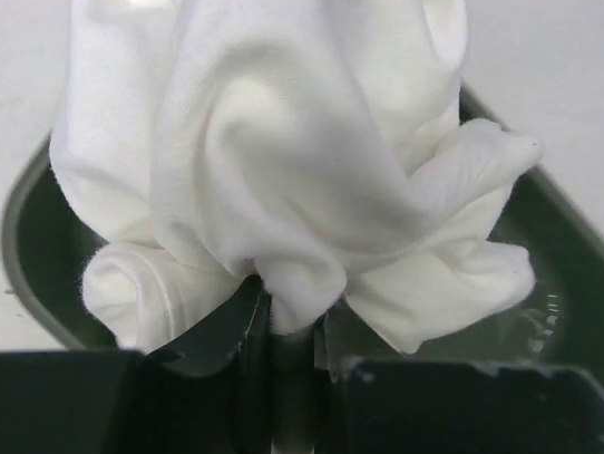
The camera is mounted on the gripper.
Q1. How much distance separates the camera from the surface at <556, 220> in inches?
A1. 10 in, roughly.

Q2. From where the camera is, is the surface at <593, 205> the more distant one compared to the surface at <262, 238>? True or false?
A2. true

Q3. Who's farther from the camera here, the surface at <137, 397> or the surface at <236, 229>?
A3. The surface at <236, 229> is more distant.

Q4. what is distance of the surface at <356, 242> to the camera
Measure in inches.
A4. Close to 5 in.

Q5. At what distance from the camera does the surface at <288, 306> appear in inches?
A5. The camera is 4 in from the surface at <288, 306>.

Q6. Determine the distance from the surface at <593, 205> to the surface at <556, 220>. Measure in inches.
A6. The distance is about 3 in.

Q7. Give the 3D distance separating the surface at <236, 229> and the surface at <288, 306>. Measure in inches.
A7. It's about 1 in.

